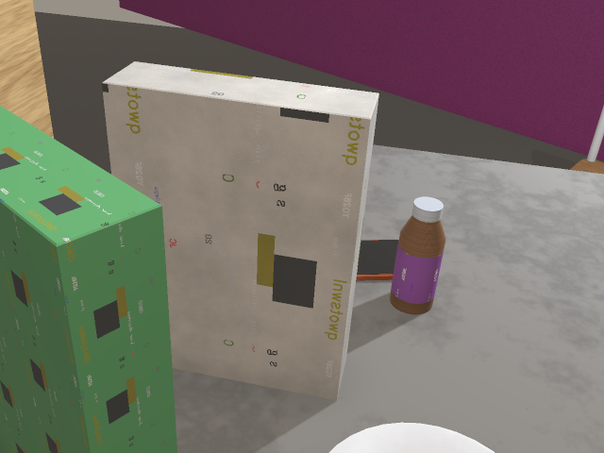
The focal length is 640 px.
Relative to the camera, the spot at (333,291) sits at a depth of 51.9cm.
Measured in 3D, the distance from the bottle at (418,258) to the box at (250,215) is 22.6cm.
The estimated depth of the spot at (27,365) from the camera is 36.7cm.
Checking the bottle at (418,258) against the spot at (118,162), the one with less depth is the spot at (118,162).
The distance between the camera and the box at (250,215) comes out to 50.0cm.
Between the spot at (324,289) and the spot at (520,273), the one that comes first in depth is the spot at (324,289).
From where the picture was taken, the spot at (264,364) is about 57.6cm away.
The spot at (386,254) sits 77.6cm from the camera.
